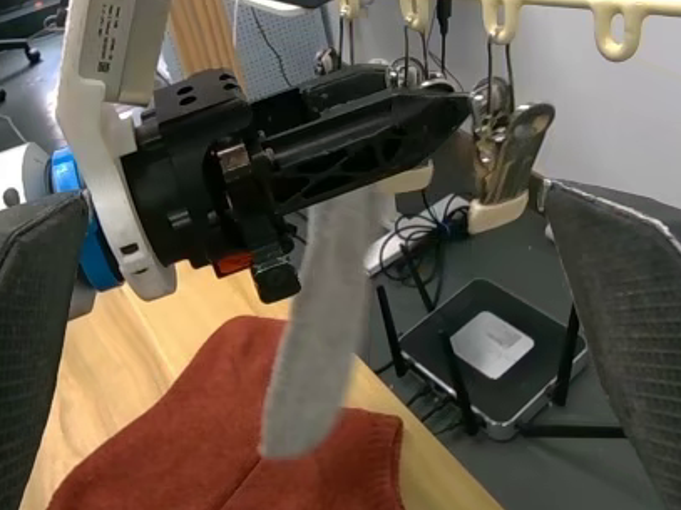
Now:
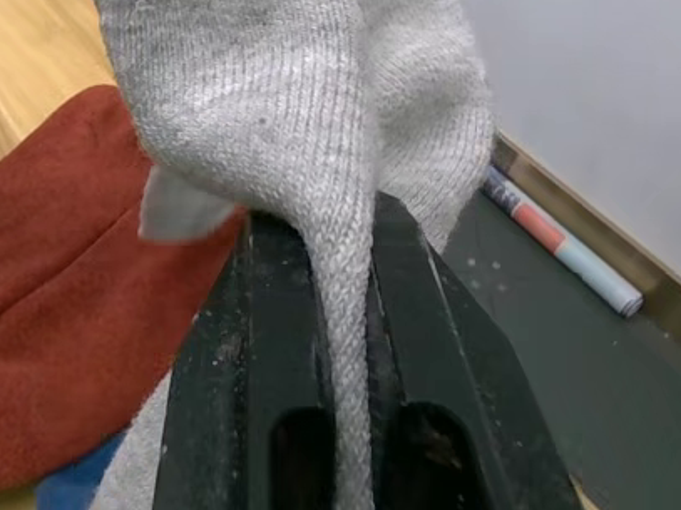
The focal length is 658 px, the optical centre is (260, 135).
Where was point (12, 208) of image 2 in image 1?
[170, 451]
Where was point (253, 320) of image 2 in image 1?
on the gripper
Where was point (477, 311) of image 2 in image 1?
on the gripper
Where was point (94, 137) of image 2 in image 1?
[236, 372]
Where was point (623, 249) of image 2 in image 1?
out of view
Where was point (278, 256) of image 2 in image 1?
on the gripper
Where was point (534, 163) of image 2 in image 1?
out of view
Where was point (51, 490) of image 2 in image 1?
out of view
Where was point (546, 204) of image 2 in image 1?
out of view
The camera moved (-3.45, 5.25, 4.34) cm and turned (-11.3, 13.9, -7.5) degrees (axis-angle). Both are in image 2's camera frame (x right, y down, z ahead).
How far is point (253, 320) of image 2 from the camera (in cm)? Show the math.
Same point in image 1: it moves with the camera, so can't triangulate
Depth ~ 6.3 cm
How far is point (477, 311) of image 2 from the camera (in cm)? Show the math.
Same point in image 1: it moves with the camera, so can't triangulate
Depth ~ 6.6 cm
